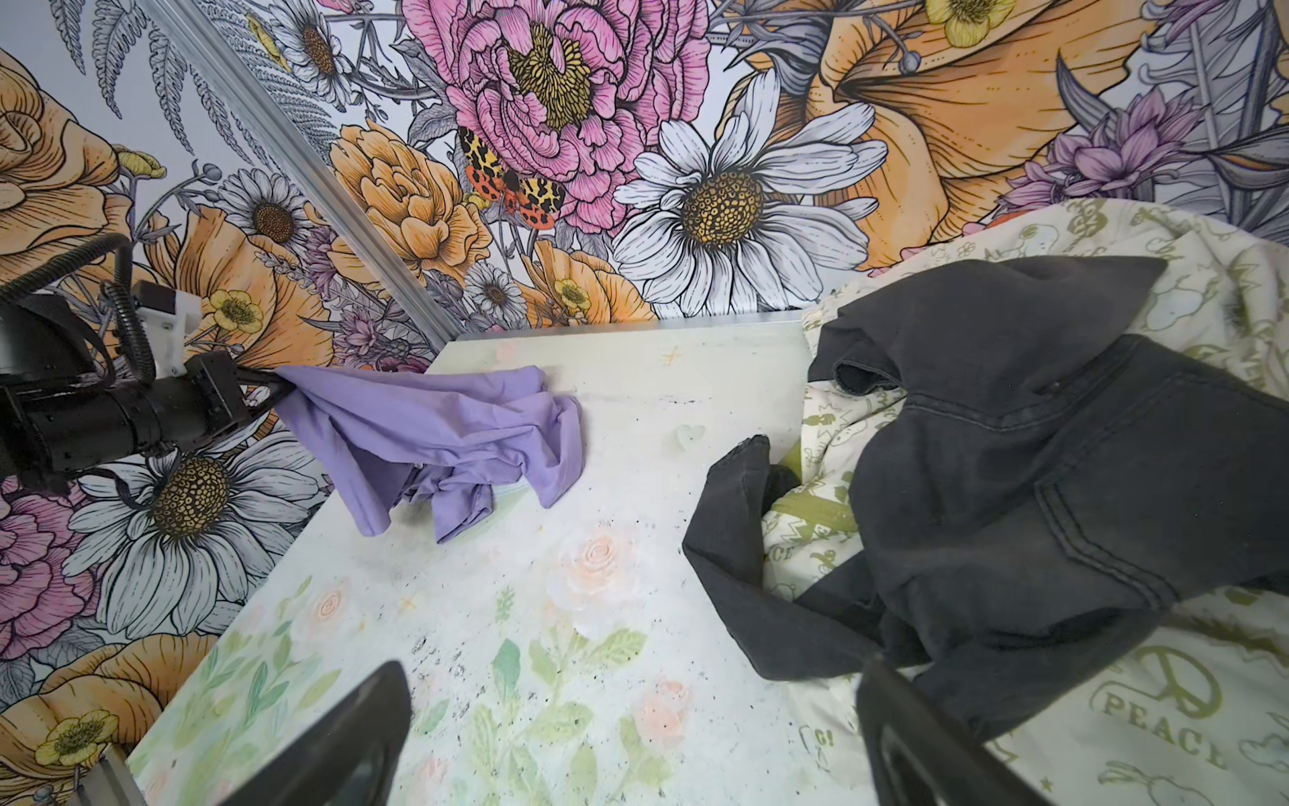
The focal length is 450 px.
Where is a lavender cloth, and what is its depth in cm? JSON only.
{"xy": [405, 434], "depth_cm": 52.6}
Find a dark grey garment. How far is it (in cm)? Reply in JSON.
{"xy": [1067, 488], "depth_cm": 22.9}
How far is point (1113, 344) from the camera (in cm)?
27.3
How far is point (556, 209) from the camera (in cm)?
61.5
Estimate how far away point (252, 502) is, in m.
0.70
